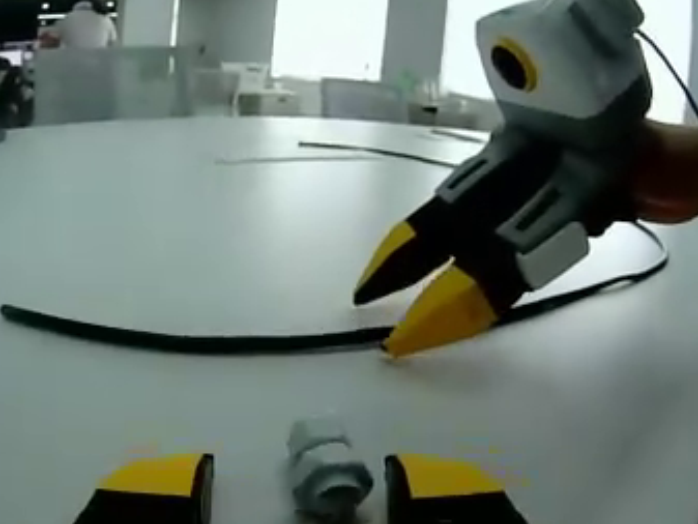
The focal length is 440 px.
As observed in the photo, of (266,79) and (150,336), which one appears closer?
(150,336)

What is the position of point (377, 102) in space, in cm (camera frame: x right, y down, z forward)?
(18.2, -91.8, 241.8)

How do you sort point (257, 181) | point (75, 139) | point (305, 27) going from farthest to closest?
point (305, 27) → point (75, 139) → point (257, 181)

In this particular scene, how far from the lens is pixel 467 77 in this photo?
2.881 metres

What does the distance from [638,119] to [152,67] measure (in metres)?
1.162

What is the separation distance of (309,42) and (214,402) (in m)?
4.643

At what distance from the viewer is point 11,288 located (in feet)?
0.643

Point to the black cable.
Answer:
(164, 338)

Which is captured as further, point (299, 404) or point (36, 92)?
point (36, 92)

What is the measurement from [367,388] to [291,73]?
4.806m

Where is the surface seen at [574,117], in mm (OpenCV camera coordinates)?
(97, -60, 162)

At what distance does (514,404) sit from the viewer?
0.178m

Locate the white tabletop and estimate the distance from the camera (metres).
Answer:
(40, 233), 0.270 metres

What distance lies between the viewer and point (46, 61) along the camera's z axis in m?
0.827

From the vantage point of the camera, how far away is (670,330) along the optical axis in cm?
26.2

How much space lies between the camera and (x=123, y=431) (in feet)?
0.429

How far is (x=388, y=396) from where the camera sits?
0.175 metres

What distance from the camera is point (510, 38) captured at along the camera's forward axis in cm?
16.6

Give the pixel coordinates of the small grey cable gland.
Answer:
(328,471)

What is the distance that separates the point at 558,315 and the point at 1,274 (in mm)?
354
